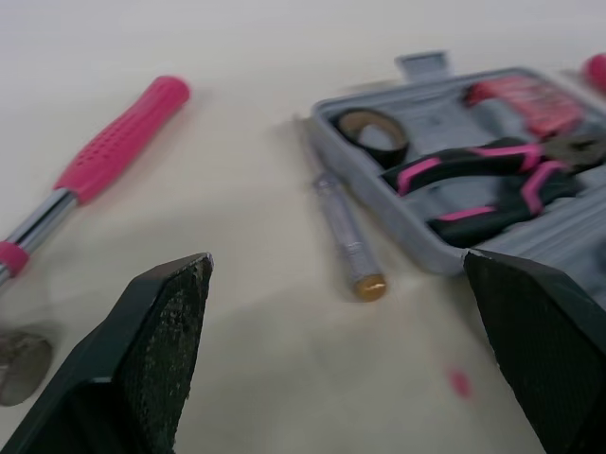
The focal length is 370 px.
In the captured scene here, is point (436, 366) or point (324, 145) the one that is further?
point (324, 145)

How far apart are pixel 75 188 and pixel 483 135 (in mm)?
217

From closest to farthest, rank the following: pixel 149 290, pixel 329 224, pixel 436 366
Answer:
pixel 149 290 < pixel 436 366 < pixel 329 224

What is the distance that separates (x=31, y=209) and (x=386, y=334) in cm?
16.1

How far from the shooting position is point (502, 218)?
6.34 inches

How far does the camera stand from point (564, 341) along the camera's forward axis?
0.210 feet

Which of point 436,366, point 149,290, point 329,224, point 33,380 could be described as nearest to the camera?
point 149,290

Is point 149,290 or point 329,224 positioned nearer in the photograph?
point 149,290

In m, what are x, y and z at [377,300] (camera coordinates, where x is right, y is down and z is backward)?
(0.029, 0.029, -0.149)

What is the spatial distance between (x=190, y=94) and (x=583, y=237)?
0.215 metres

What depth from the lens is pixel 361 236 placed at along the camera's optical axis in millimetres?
161

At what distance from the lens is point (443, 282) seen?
161 mm

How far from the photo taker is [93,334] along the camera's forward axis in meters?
0.061

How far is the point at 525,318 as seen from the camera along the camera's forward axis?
0.075 m

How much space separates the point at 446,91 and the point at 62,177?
0.224m

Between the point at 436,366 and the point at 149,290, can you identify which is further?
the point at 436,366

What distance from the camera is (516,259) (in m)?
0.085

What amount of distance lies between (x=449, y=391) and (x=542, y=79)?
9.37 inches

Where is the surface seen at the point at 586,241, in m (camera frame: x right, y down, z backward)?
(0.121, 0.006, -0.160)

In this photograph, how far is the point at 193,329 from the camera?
0.086m

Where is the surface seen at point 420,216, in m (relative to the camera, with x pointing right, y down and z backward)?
(0.053, -0.005, -0.172)

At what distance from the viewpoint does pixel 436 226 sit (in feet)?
0.498
